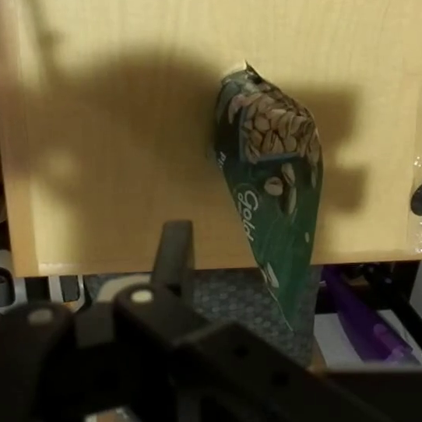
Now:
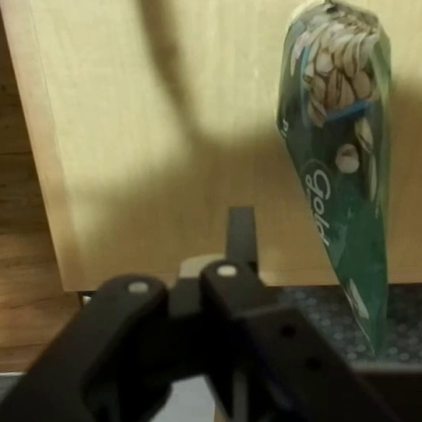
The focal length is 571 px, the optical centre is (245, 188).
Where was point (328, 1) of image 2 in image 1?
[251, 70]
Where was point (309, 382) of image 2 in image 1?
on the gripper
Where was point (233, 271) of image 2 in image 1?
on the gripper
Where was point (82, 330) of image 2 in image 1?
on the gripper
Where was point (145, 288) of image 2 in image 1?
on the gripper
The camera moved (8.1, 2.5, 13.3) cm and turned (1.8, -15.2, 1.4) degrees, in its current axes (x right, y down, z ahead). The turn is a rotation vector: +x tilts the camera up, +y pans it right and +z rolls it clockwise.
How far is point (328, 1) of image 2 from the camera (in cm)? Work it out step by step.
Match in image 1: (251, 70)
Lens distortion: small
Corrected for the turn = (251, 70) rotated by (-1.8, 15.2, -1.4) degrees = (403, 83)
Disparity in y = 83 - 1 = 82 px
Pixels from centre = 83 - 188 = -105 px
Depth = (focal length * move down - pixels from centre * move ahead) / disparity = (571 * 2.5 - (-105) * 13.3) / 82 = (1427.5 - (-1396.5)) / 82 = 2824 / 82 = 34.4 cm
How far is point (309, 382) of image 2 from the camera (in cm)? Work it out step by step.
Match in image 1: it moves with the camera, so can't triangulate
Estimated depth ≈ 8.4 cm
